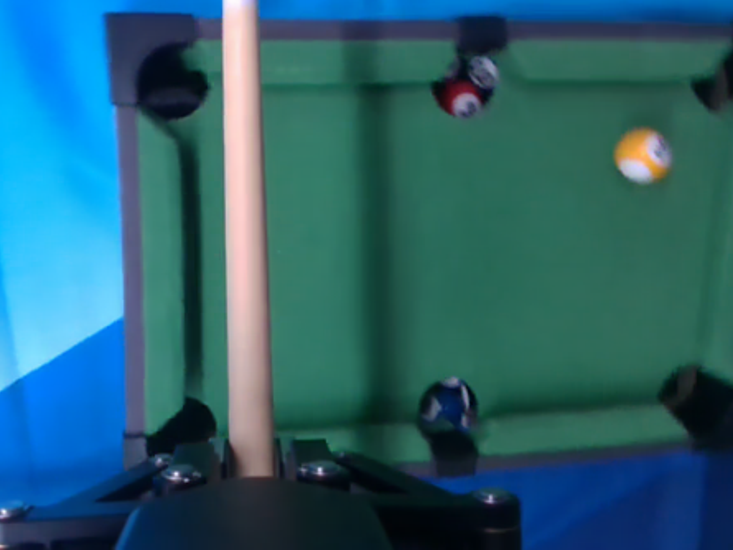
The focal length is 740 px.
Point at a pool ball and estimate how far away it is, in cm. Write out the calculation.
Position in the image: (643, 152)
Edges: (643, 129), (643, 183)
Apparent size = 183 - 129 = 54 px
Real size ≈ 2.7 cm
Depth = focal length × real size / apparent size = 740 × 2.7 / 54 = 37.0 cm
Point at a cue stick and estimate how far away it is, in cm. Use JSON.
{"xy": [251, 420], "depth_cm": 16.5}
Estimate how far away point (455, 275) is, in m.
0.40
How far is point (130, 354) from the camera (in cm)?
35.4
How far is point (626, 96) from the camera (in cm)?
39.0
